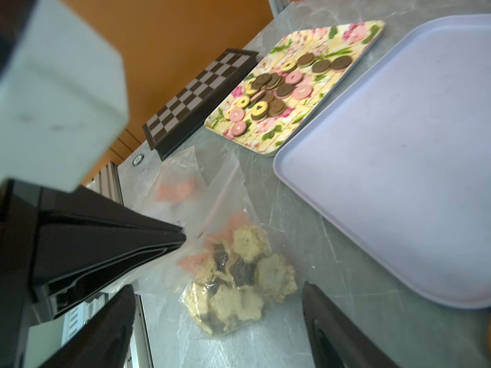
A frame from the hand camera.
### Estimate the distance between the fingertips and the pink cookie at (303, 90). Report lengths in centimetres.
36 cm.

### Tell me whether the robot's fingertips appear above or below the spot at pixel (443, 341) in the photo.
Above.

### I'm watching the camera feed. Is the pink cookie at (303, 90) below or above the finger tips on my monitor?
Above.

